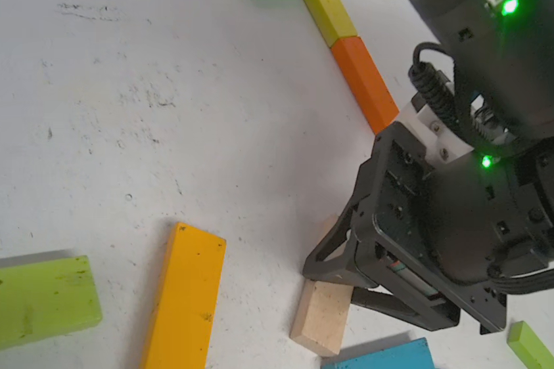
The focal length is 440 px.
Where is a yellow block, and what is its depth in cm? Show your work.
Pixel: (172, 368)
Edges: (154, 314), (211, 327)
Span in the image = √((211 − 154)² + (327 − 314)²) = 58 px
Real span ≈ 3.0 cm
Distance from the camera = focal length × real span / span in the image = 440 × 3.0 / 58 = 22.8 cm
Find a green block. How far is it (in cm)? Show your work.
Pixel: (1, 308)
Edges: (4, 268), (18, 344)
Span in the image = √((18 − 4)² + (344 − 268)²) = 77 px
Real span ≈ 3.1 cm
Distance from the camera = focal length × real span / span in the image = 440 × 3.1 / 77 = 17.7 cm
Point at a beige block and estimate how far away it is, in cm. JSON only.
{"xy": [317, 332], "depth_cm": 27.0}
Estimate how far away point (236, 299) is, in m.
0.257
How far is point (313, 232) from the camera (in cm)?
30.8
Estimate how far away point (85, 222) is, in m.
0.221
